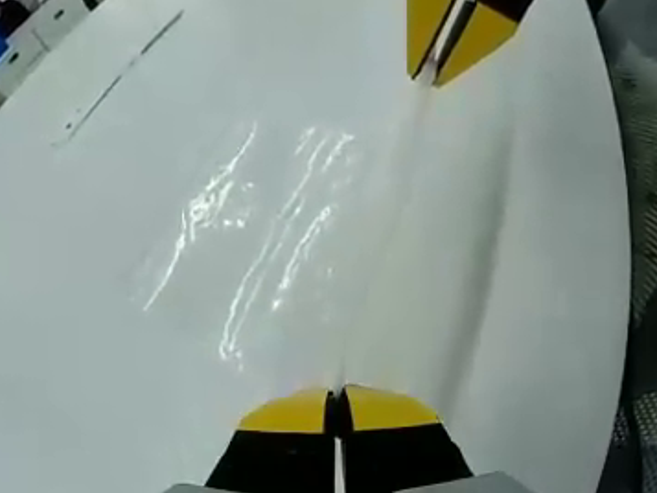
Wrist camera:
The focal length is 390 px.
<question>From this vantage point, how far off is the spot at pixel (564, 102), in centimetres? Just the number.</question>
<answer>24.1</answer>
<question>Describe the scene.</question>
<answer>A white tabletop with a curved edge fills most of the view, with a shiny, clear plastic-like sheet or bag over it. Yellow-and-black gripper fingers reach in from the bottom and the top. A dark, mesh-like surface shows beyond the table on the right.</answer>
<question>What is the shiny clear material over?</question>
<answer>The shiny clear material is over the white tabletop.</answer>
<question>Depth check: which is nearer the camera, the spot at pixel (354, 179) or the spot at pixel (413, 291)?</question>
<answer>spot at pixel (413, 291)</answer>
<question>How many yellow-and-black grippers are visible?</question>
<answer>Two yellow-and-black grippers are visible, one at the bottom and one at the top.</answer>
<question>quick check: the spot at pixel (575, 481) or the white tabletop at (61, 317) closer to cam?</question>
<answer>spot at pixel (575, 481)</answer>
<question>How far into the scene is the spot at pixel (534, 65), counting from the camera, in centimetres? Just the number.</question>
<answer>26.7</answer>
